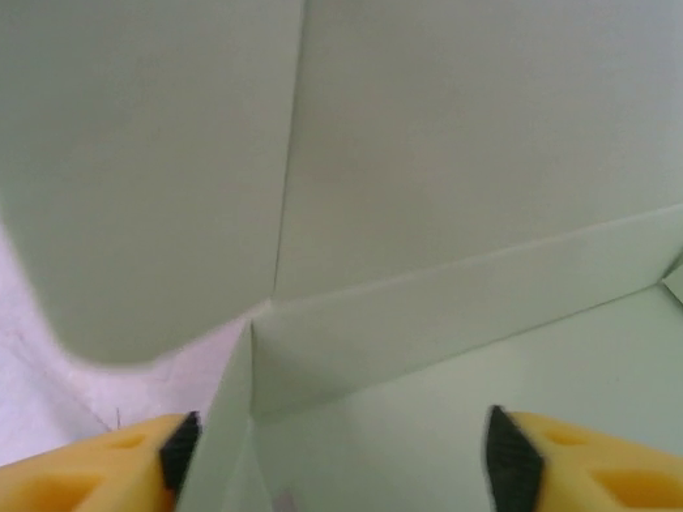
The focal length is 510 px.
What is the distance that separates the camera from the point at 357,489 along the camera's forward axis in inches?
5.33

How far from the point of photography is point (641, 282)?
17.6cm

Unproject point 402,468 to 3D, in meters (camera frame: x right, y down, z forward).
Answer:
(0.017, 0.057, 0.140)

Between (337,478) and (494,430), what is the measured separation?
6.0cm

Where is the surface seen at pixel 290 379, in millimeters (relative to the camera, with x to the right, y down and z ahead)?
(-13, 31, 131)

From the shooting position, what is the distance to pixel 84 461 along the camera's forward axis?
0.237ft

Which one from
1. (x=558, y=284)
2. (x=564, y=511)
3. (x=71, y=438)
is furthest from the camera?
(x=558, y=284)

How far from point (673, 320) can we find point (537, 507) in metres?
0.14

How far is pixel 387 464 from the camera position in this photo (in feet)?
0.46

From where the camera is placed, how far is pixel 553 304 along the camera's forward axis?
159mm

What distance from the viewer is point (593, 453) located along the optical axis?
0.238 feet

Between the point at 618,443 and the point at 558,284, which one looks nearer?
the point at 618,443

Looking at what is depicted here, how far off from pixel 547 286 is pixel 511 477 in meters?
0.08

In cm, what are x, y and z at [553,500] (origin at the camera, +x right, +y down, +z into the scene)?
(2.8, 3.2, 6.8)

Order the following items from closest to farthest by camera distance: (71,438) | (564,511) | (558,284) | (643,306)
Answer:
1. (564,511)
2. (71,438)
3. (558,284)
4. (643,306)

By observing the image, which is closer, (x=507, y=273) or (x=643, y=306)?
(x=507, y=273)

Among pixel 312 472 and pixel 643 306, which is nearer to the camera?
pixel 312 472

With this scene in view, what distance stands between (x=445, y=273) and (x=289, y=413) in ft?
0.19

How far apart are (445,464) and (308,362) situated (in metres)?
0.05

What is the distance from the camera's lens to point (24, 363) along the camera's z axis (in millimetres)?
130

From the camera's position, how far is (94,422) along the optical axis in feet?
0.43

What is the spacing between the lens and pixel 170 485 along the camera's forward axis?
80 millimetres

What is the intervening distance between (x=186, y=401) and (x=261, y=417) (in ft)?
0.07
